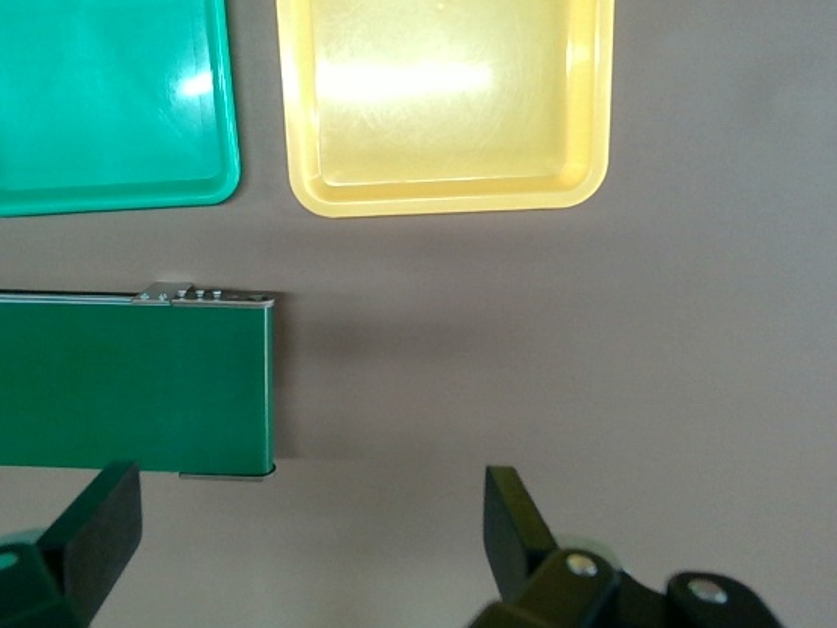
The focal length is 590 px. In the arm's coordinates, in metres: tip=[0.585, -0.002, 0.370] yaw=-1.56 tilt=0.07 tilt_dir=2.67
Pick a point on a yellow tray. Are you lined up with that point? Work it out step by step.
Yellow tray: at (445, 26)
Where the gripper would land: (353, 260)
Error right in the image ≈ 0.080 m
Error up in the image ≈ 0.198 m
Image right, in the arm's axes = (cos(yaw), sin(yaw)) = (cos(-1.56), sin(-1.56)) = (0.011, -1.000)
Image up, in the arm's axes = (-sin(yaw), cos(yaw)) = (1.000, 0.011)
Move = error right * image right + error up * image up = 0.080 * (0.011, -1.000) + 0.198 * (1.000, 0.011) = (0.199, -0.078) m
New position = tip + move = (0.585, -0.002) + (0.199, -0.078) = (0.784, -0.080) m
Length of the move = sqrt(0.199^2 + (-0.078)^2) = 0.214 m
Lined up (within 0.02 m)? 0.214 >= 0.02, so no
